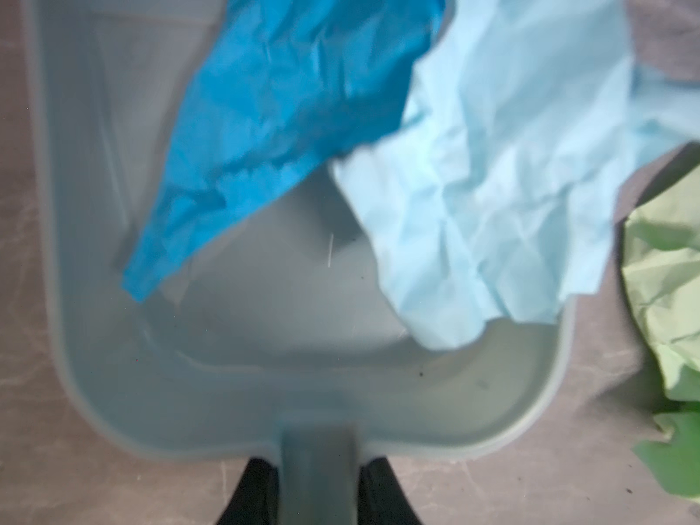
1. How much distance separates the camera from the point at (17,219)?
0.070 metres
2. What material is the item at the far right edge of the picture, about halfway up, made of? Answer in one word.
Paper
3. Depth order question: does the bright blue paper scrap @ (294,114) come after the point at (195,337) going away from the camera? Return a boolean.
False
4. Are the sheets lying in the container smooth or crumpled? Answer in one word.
Crumpled
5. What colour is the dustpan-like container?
Grey-blue
6. What's the camera's distance to the point at (133,171)?
0.073 metres
